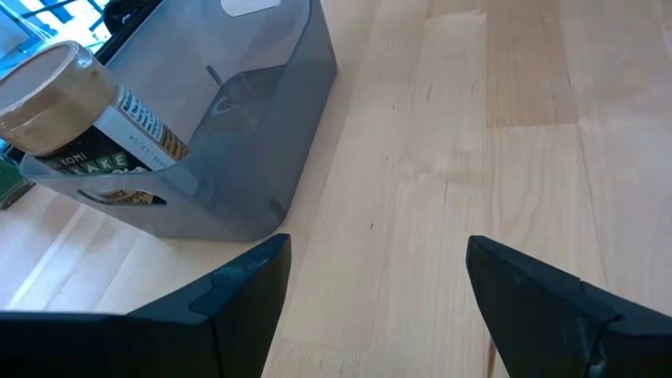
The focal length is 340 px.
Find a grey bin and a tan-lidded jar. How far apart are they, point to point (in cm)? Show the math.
Grey bin: at (229, 74), depth ≈ 32.6 cm
Tan-lidded jar: at (76, 120), depth ≈ 16.1 cm
Offset in the image plane ≈ 8.2 cm
Depth offset = 32.6 − 16.1 = 16.5 cm
Total distance = √(offset in the image plane² + depth offset²) = √(8.2² + 16.5²) = 18.4 cm
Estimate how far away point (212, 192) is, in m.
0.169
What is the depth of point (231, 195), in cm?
17.6
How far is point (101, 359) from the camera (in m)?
0.039
